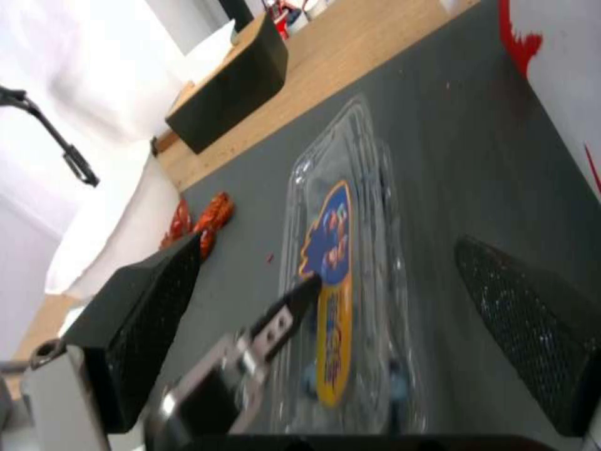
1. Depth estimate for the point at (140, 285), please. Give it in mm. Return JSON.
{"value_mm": 86}
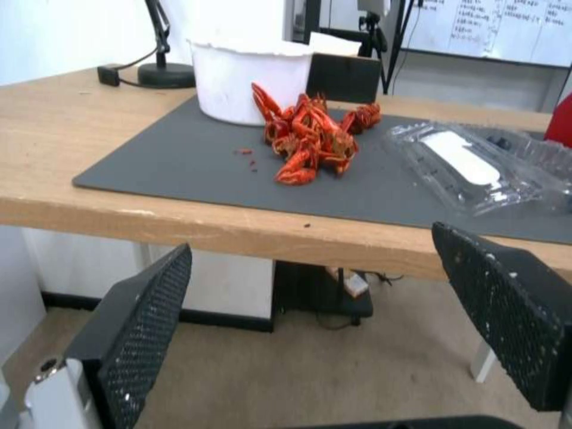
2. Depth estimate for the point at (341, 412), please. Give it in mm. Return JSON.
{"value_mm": 963}
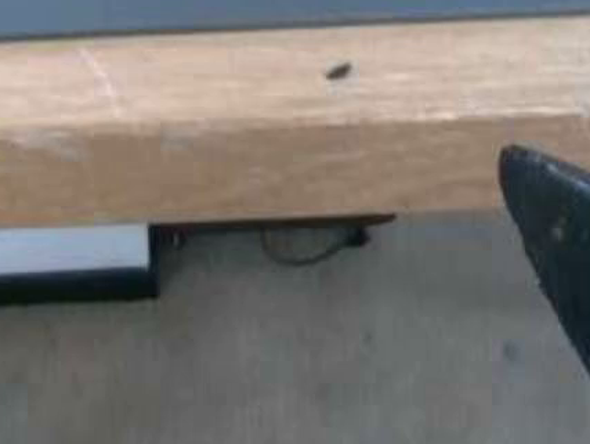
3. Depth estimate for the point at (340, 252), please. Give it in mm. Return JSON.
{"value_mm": 1218}
